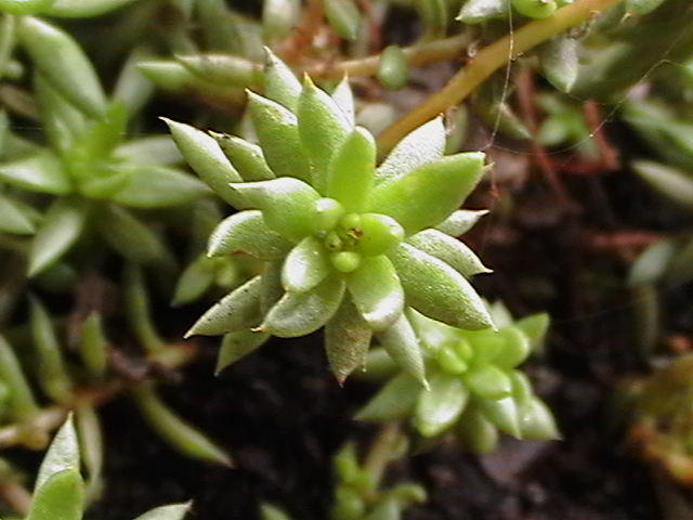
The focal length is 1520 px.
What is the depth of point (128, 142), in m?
0.164
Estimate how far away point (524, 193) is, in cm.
18.4
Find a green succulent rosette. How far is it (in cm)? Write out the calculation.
Location: (336, 225)
Endpoints: (167, 121), (488, 326)
Size in pixels = √((488 - 167)² + (326 - 121)²) = 381 px
Physical size ≈ 3.2 cm
Depth = focal length × physical size / size in pixels = 1520 × 3.2 / 381 = 12.8 cm
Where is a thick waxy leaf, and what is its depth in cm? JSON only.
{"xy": [428, 191], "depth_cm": 12.4}
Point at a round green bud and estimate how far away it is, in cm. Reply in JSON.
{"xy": [378, 234], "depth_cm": 12.5}
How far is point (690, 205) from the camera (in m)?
0.180
